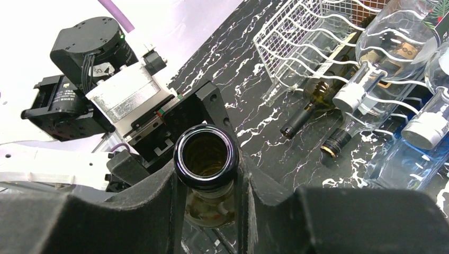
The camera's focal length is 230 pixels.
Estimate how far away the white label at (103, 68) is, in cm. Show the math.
Actual size ≈ 1.9 cm
Edges: (93, 70), (113, 68)
Size in pixels = sqrt((113 - 93)^2 + (70 - 68)^2) = 20 px
Distance from the camera = focal length * actual size / size in pixels = 230 * 1.9 / 20 = 21.9 cm
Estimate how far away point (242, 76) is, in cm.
62.3
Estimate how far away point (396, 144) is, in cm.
33.0
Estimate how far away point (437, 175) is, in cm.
35.1
